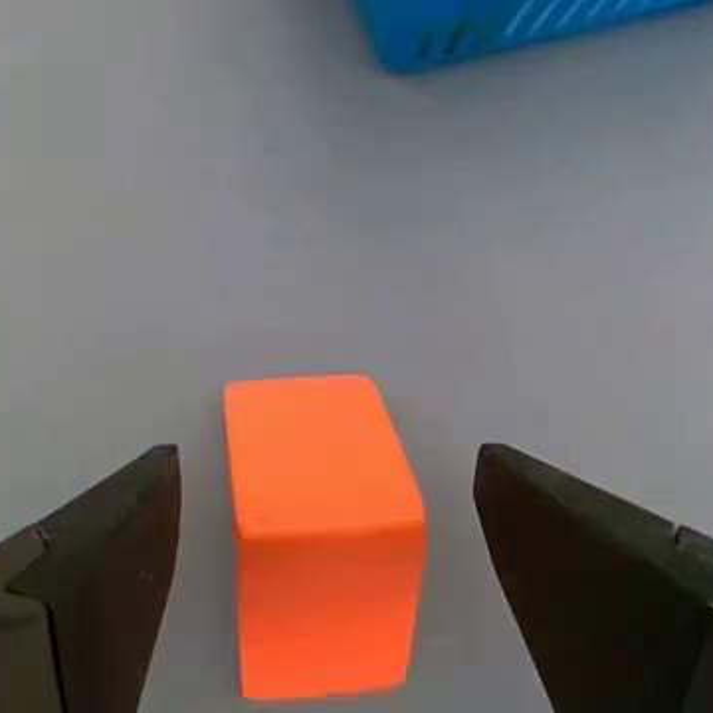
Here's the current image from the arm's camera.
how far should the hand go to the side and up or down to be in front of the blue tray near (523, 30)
Right by 1.7 in, up by 2.9 in
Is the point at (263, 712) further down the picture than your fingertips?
Yes
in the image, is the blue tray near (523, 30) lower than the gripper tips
No
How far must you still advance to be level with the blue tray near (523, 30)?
2.1 in
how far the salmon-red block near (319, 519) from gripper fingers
0.6 in
